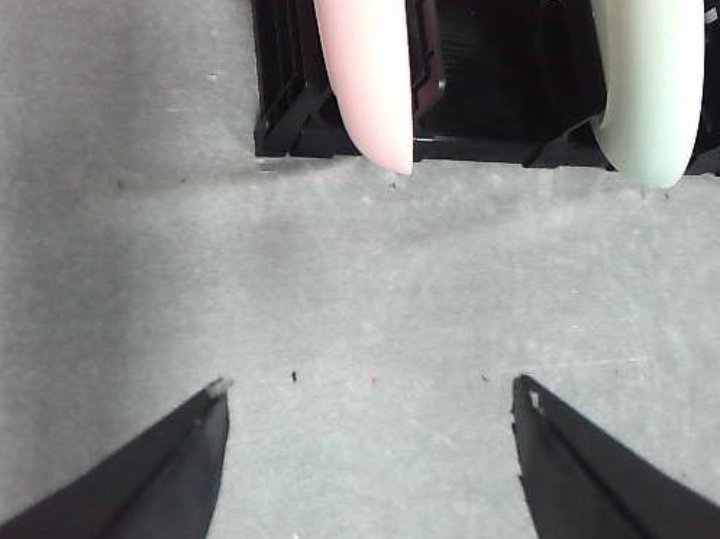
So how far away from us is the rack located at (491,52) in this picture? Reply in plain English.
Approximately 41.7 centimetres.
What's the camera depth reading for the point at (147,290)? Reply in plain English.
Approximately 31.0 centimetres.
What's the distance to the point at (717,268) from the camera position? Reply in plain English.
It's 46.7 centimetres away.
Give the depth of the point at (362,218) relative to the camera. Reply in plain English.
Depth: 36.3 centimetres.
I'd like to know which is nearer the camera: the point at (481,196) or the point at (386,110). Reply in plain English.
It looks like the point at (386,110) is nearer.
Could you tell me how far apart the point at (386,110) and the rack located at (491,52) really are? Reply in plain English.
roughly 20.6 centimetres
